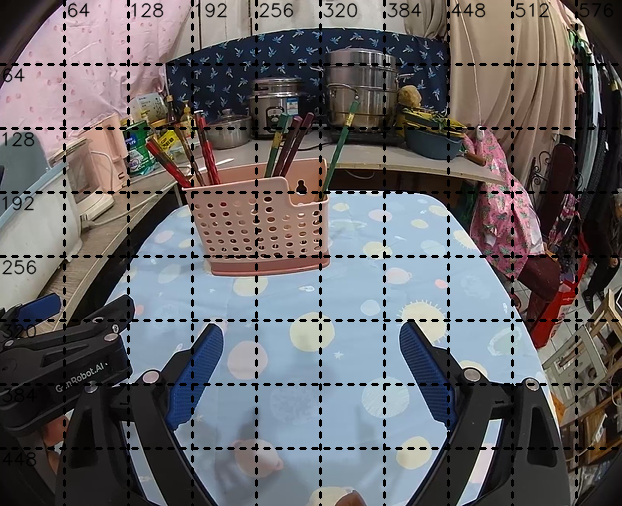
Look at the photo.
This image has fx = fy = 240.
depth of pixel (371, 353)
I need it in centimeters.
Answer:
24.8 cm.
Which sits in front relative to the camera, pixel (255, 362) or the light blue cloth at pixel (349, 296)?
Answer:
Pixel (255, 362).
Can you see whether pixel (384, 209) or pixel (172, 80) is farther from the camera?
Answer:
Pixel (172, 80).
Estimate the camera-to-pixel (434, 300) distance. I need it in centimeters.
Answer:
29.5 cm.
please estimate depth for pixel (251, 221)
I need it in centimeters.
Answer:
29.4 cm.
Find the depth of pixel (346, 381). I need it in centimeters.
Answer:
22.6 cm.
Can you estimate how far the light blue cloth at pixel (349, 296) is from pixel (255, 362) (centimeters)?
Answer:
14.7 cm.
